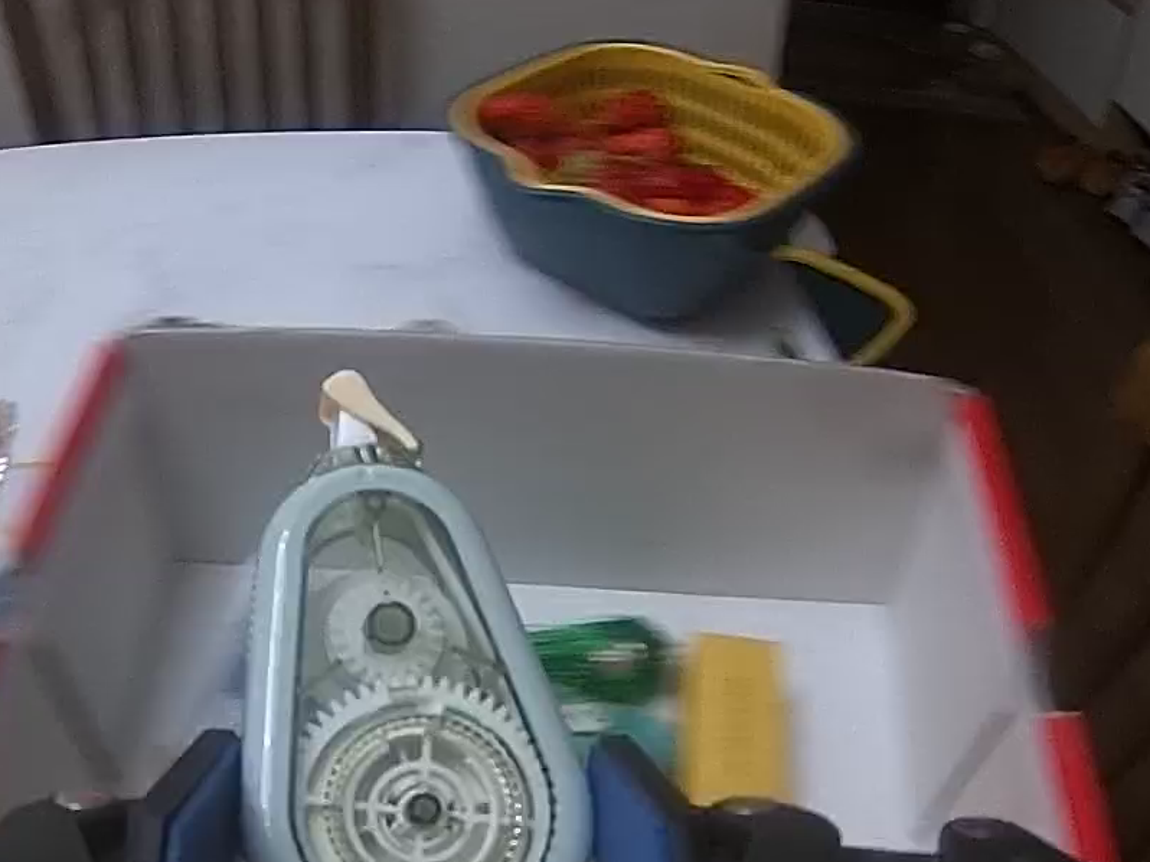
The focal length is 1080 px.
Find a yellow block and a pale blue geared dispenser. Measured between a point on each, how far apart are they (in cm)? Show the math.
Yellow block: at (731, 678), depth: about 32.8 cm
Pale blue geared dispenser: at (418, 800), depth: about 13.4 cm
Difference across the image: about 9.9 cm
Depth difference = 32.8 - 13.4 = 19.4 cm
Straight-line distance = sqrt(difference across the image^2 + depth difference^2) = sqrt(9.9^2 + 19.4^2) = 21.8 cm
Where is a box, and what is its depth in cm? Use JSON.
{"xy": [843, 515], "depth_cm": 35.4}
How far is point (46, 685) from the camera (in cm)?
29.0
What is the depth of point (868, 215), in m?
1.982
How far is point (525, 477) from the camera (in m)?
0.362
